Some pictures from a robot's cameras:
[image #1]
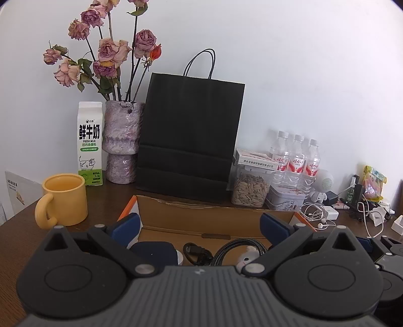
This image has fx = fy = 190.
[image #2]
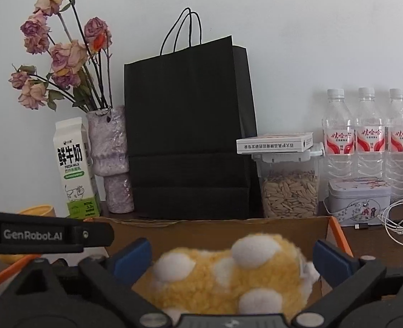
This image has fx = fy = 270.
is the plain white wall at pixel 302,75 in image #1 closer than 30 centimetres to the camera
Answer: nope
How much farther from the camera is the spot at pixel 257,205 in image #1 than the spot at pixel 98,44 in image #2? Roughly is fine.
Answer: 11 centimetres
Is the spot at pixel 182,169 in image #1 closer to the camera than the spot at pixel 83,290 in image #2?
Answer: nope
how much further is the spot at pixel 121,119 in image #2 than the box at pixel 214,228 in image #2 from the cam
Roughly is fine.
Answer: about 25 centimetres
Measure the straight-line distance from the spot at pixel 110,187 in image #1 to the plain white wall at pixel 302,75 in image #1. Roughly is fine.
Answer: about 71 centimetres
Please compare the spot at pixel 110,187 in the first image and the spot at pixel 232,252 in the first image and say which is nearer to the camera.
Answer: the spot at pixel 232,252 in the first image
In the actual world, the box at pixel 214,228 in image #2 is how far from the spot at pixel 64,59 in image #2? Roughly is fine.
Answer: about 43 centimetres
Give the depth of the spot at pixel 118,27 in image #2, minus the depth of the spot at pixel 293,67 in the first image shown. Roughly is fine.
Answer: 12 centimetres
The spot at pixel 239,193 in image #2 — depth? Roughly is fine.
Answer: about 46 centimetres
